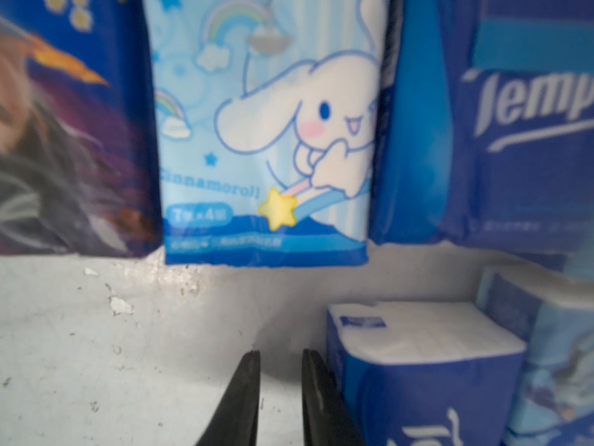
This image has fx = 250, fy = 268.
Relative to pixel <502, 233>, pixel <227, 375> is further back by 3.9cm.
The image puts pixel <405, 115> at a depth of 5.3cm.
The direct distance between pixel <466, 214> and pixel <543, 365> works out to 4.9cm.
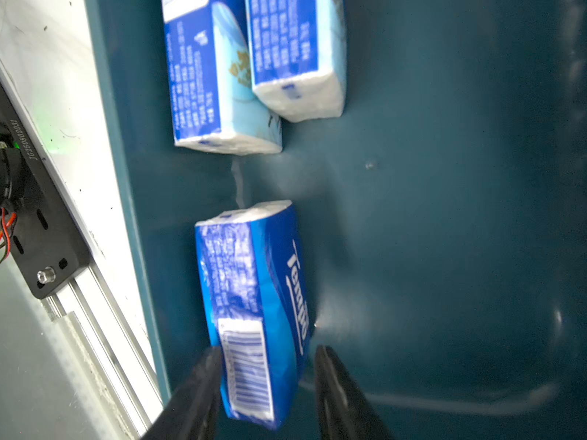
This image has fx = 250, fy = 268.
The image puts pixel <501, 58> at a depth of 10.4cm.
The direct distance between pixel <420, 15> and pixel <548, 414> works out to 16.4cm.
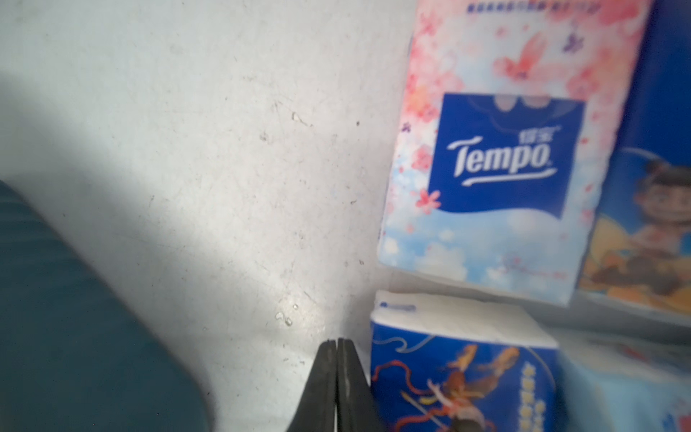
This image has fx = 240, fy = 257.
The image puts pixel <94, 211> at a depth of 13.1cm.
The direct distance between pixel <326, 72> and pixel <94, 211> works out to 14.2cm.
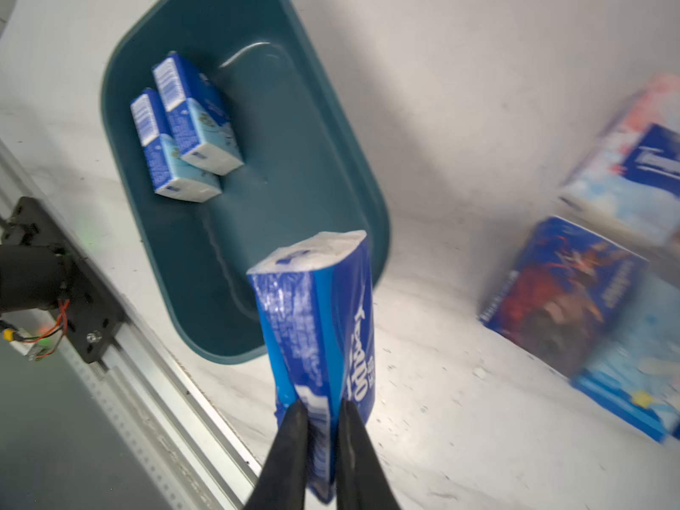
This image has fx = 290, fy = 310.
The image puts pixel <271, 472> at a depth of 6.4cm.
The direct distance between pixel <491, 303> and pixel <18, 482> works out to 55.1cm.
